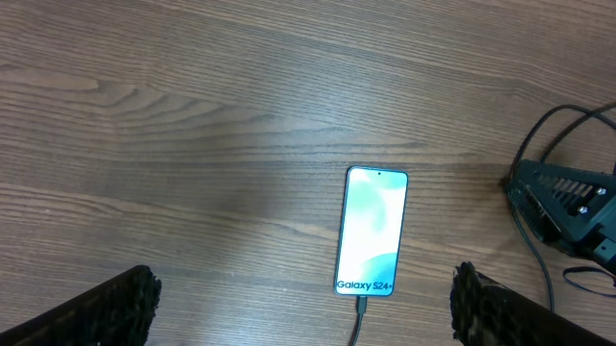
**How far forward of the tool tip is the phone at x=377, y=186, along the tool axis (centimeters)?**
25.8 cm

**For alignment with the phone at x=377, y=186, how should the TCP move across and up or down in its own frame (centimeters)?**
Right by 8.2 cm, down by 10.7 cm

